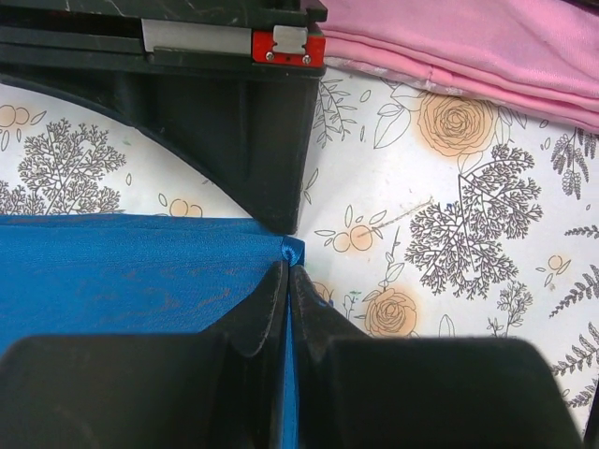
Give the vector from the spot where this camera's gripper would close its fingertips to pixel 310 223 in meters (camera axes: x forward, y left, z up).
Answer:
(0.034, -0.010, 0.020)

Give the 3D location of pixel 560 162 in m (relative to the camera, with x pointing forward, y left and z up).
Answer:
(0.188, -0.139, 0.034)

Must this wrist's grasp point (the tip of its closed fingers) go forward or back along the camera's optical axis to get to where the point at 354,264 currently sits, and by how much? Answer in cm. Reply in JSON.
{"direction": "forward", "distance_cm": 3.5}

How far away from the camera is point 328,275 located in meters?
0.184

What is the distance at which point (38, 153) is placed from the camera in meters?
0.178

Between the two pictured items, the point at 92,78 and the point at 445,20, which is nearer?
the point at 92,78

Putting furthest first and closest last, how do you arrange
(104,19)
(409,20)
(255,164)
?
(409,20), (255,164), (104,19)

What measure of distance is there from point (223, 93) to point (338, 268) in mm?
100

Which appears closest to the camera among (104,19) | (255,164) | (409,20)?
(104,19)

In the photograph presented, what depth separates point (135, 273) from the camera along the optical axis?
17.1 cm

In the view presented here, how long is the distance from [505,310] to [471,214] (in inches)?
2.06

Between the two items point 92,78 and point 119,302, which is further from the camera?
point 119,302

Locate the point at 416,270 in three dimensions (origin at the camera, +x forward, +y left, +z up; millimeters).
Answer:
(185, -63, -22)

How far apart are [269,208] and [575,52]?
16.5cm

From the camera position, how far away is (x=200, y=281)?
17.3 cm

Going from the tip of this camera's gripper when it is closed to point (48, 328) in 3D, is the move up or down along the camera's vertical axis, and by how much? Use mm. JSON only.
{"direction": "down", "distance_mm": 30}

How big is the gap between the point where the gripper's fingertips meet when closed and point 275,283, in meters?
0.034

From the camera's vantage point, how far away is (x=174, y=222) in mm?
178

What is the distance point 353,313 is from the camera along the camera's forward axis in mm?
184

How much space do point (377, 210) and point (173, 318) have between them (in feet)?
0.370

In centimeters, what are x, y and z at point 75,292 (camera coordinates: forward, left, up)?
(17.2, 10.2, -3.0)

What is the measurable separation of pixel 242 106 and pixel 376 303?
0.115 metres

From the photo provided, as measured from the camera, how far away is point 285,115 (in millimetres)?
130

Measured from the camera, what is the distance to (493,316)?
18.7cm

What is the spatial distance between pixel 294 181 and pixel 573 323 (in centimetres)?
16.5

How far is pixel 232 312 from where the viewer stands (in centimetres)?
9.3

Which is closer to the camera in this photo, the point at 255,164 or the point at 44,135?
the point at 255,164
